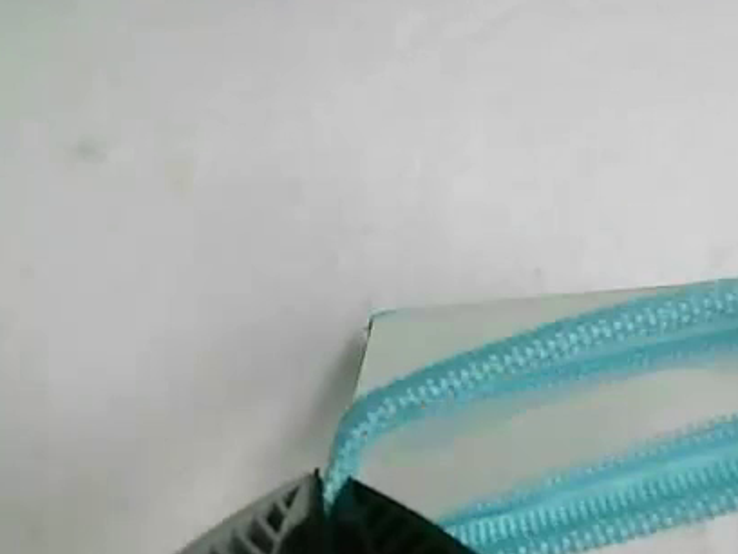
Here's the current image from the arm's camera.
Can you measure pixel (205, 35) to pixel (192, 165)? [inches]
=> about 3.3 inches
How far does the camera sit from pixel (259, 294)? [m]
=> about 0.339 metres
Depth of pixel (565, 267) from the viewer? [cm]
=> about 32.0 centimetres
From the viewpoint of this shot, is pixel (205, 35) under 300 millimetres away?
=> no
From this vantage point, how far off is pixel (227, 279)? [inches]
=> about 13.6 inches
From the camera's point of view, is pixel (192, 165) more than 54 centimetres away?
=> no
